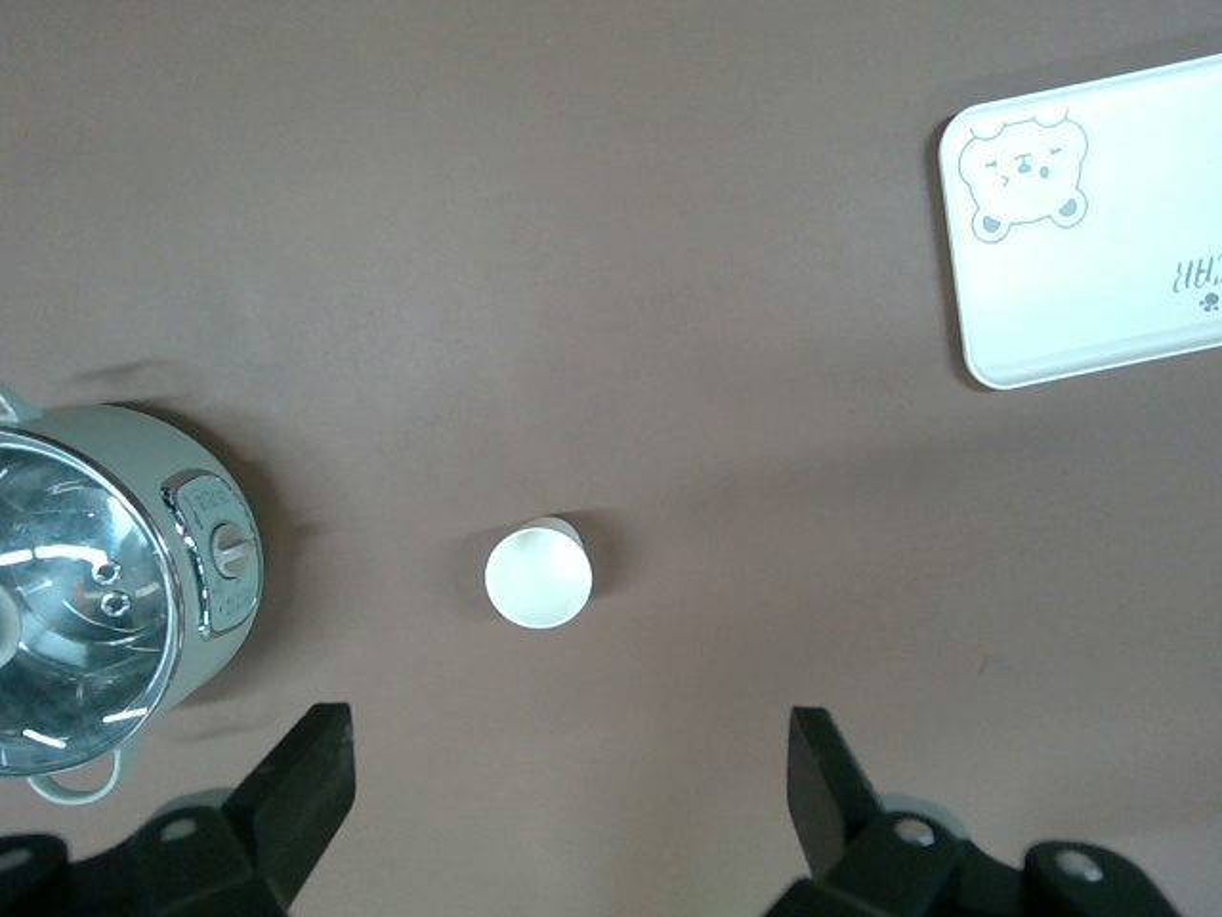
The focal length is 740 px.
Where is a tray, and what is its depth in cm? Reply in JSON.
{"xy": [1083, 190], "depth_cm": 58.1}
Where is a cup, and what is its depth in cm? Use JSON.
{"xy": [537, 574], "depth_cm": 53.2}
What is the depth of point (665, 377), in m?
0.602
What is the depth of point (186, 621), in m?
0.499
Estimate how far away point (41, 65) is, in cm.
56.0
